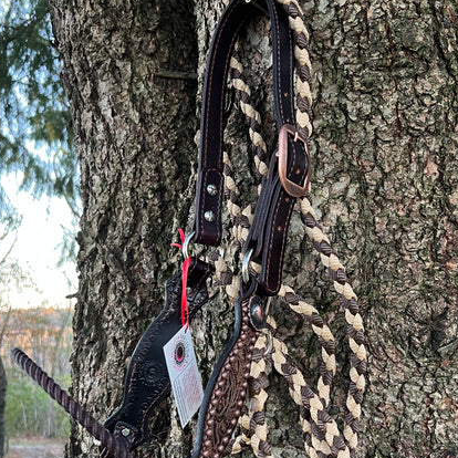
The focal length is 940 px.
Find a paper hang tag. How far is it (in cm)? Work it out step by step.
Pixel: (184, 374)
Opposite edges: (180, 329), (186, 425)
Apparent size = sqrt((186 - 180)**2 + (425 - 329)**2) = 96 px
Actual size ~ 9.2 cm
Distance from the camera = focal length * actual size / apparent size = 940 * 9.2 / 96 = 90.1 cm
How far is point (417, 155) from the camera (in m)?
0.863
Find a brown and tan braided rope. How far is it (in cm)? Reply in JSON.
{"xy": [318, 444], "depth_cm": 82.8}
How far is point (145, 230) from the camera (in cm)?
113.4
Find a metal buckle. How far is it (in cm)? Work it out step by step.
Pixel: (284, 162)
Opposite edges: (287, 124), (297, 197)
Apparent size = sqrt((297 - 287)**2 + (197 - 124)**2) = 74 px
Actual size ~ 6.2 cm
Distance from the camera = focal length * actual size / apparent size = 940 * 6.2 / 74 = 78.8 cm
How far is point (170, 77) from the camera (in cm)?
115.2
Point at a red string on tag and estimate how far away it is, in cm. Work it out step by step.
Pixel: (184, 281)
Opposite edges: (180, 228), (186, 328)
Apparent size = sqrt((186 - 180)**2 + (328 - 228)**2) = 100 px
Actual size ~ 9.7 cm
Distance from the camera = focal length * actual size / apparent size = 940 * 9.7 / 100 = 91.2 cm
